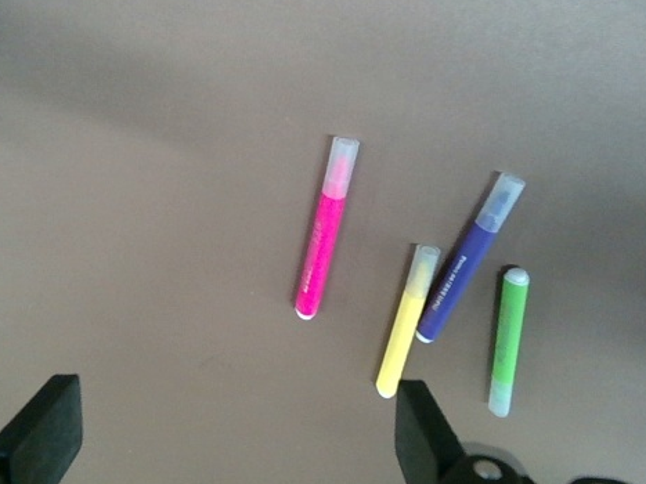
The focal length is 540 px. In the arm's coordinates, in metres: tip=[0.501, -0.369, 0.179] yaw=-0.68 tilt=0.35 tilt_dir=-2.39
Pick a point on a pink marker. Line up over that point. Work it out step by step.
Pink marker: at (324, 227)
Where the gripper would land: (270, 181)
Offset right in the picture: about 0.034 m
Offset up in the picture: about -0.028 m
Picture right, in the arm's axes = (cos(yaw), sin(yaw)) = (cos(-0.68), sin(-0.68)) = (0.778, -0.629)
Picture up, in the arm's axes = (-sin(yaw), cos(yaw)) = (0.629, 0.778)
Move = offset right * picture right + offset up * picture up = 0.034 * (0.778, -0.629) + (-0.028) * (0.629, 0.778) = (0.009, -0.043) m
New position = tip + move = (0.501, -0.369) + (0.009, -0.043) = (0.510, -0.412) m
Length of the move = sqrt(0.009^2 + (-0.043)^2) = 0.044 m
Already lined up (within 0.02 m)? 0.044 >= 0.02, so no
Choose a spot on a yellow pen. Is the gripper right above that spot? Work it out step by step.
Yellow pen: at (407, 320)
Where the gripper would land: (270, 181)
Offset right in the picture: about 0.094 m
Offset up in the picture: about -0.102 m
Picture right, in the arm's axes = (cos(yaw), sin(yaw)) = (cos(-0.68), sin(-0.68)) = (0.778, -0.629)
Picture up, in the arm's axes = (-sin(yaw), cos(yaw)) = (0.629, 0.778)
Move = offset right * picture right + offset up * picture up = 0.094 * (0.778, -0.629) + (-0.102) * (0.629, 0.778) = (0.009, -0.138) m
New position = tip + move = (0.501, -0.369) + (0.009, -0.138) = (0.510, -0.507) m
Length of the move = sqrt(0.009^2 + (-0.138)^2) = 0.138 m
Lined up (within 0.02 m)? 0.138 >= 0.02, so no
